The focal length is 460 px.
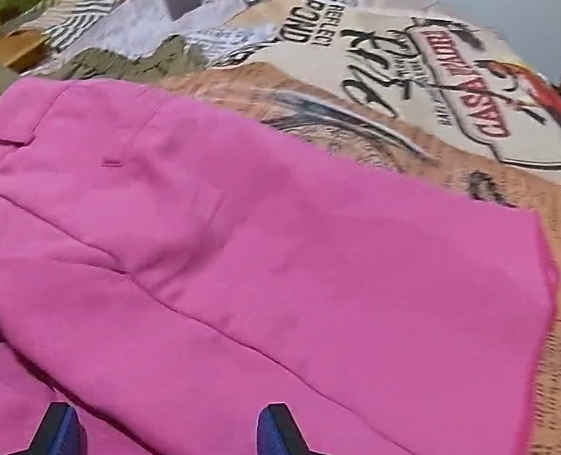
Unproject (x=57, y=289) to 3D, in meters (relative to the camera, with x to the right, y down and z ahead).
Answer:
(-0.073, 0.019, 0.137)

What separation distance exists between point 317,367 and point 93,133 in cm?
15.9

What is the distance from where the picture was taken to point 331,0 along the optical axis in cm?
65.0

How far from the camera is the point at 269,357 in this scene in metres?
0.15

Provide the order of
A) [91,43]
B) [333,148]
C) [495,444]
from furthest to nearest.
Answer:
[91,43]
[333,148]
[495,444]

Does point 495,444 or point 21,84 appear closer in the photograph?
point 495,444

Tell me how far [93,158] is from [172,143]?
0.04 meters

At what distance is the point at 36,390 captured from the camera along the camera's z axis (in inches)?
4.57

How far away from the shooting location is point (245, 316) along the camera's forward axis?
166 millimetres

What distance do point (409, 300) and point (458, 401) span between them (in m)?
0.05

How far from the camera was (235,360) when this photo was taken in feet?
0.48

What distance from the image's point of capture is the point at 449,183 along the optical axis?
1.078ft

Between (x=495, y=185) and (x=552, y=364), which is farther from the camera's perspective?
(x=495, y=185)

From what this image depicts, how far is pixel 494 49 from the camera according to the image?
0.54 metres

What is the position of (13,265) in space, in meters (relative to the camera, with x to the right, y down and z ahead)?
(-0.090, 0.011, 0.137)

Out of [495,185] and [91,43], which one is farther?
[91,43]

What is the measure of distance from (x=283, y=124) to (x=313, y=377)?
0.22 m

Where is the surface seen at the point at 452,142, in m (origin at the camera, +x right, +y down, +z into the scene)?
(0.153, -0.077, 0.381)

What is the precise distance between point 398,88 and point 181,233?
33.8cm

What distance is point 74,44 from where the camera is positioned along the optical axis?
0.64 meters

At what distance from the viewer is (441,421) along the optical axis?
6.27 inches

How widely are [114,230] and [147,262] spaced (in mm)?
20

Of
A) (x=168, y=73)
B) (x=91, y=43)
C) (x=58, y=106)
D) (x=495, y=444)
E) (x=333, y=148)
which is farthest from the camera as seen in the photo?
(x=91, y=43)
